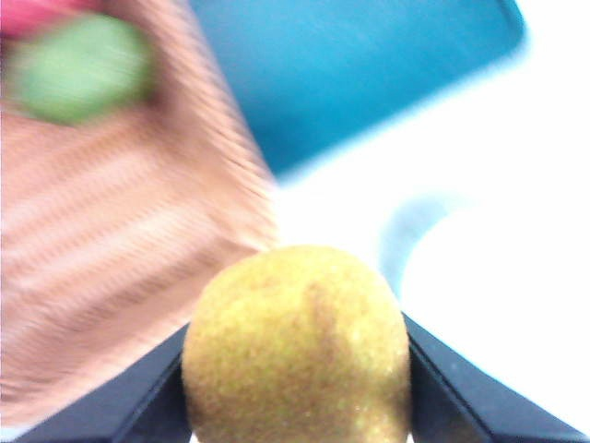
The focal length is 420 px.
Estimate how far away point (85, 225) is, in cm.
28.2
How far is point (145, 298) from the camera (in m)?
0.285
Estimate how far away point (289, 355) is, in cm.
7.7
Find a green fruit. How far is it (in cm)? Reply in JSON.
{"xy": [296, 354], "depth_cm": 7.7}
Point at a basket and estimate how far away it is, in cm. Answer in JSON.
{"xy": [130, 205], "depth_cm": 28.7}
